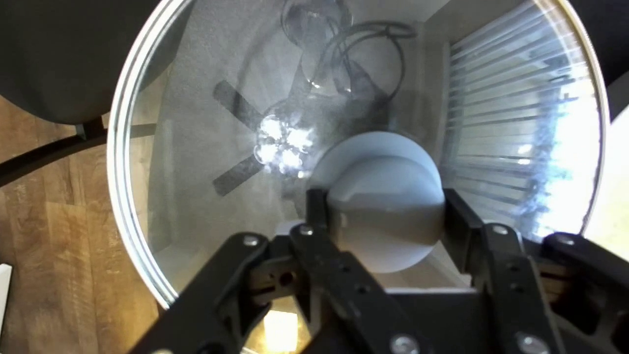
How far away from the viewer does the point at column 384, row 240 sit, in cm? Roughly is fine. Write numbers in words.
Fifteen centimetres

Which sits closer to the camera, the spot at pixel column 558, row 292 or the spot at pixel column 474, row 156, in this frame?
The spot at pixel column 558, row 292

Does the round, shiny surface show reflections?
Yes, it reflects lights and parts of the room.

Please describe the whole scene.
A black gripper is reaching over a round, glassy lid-like object with a shiny metal rim and a pale round knob. Bright lights, a fan-like shape and window blinds are reflected in its surface. Wooden flooring and part of a dark piece of furniture show at the left.

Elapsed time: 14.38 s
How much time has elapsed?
14.38 s

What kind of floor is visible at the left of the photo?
A brown wooden floor.

